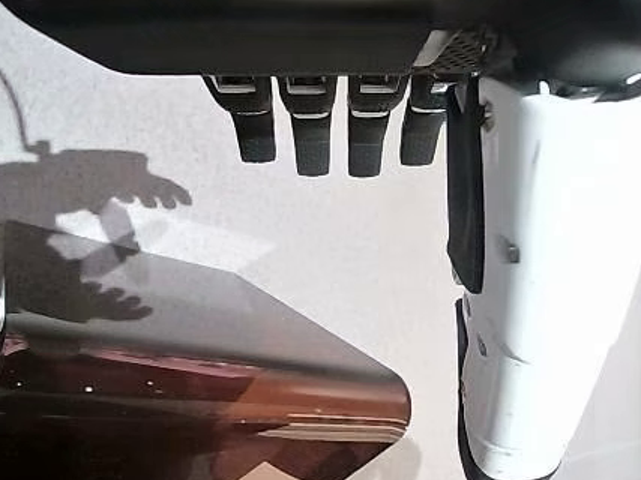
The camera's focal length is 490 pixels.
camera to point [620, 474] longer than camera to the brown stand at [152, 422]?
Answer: yes
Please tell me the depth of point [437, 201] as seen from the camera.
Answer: 35.7 inches
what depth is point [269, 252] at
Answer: 27.9 inches
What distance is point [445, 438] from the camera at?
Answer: 36.0 inches
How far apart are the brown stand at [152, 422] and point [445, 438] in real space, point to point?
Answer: 30.9 inches
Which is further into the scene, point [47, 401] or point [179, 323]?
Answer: point [179, 323]
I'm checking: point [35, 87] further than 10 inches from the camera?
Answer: yes
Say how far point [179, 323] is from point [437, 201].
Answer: 27.0 inches
